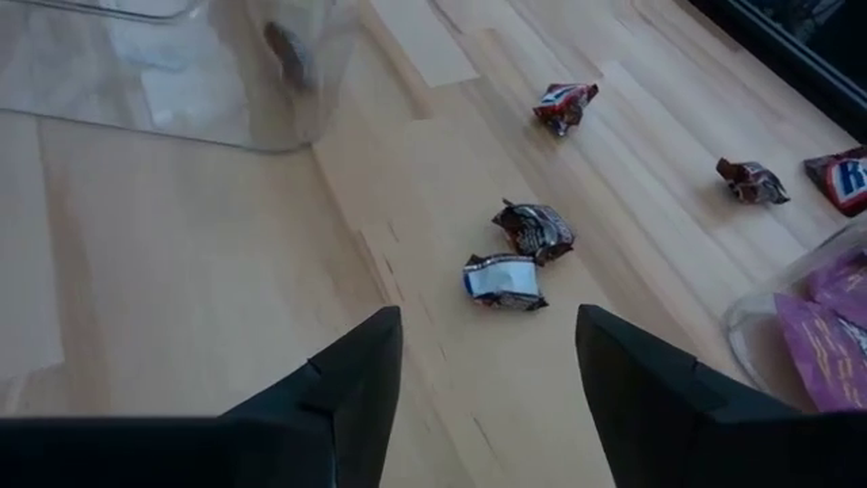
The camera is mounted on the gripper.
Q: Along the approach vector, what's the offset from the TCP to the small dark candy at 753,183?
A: 6.6 inches
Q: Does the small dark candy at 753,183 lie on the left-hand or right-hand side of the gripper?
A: Right
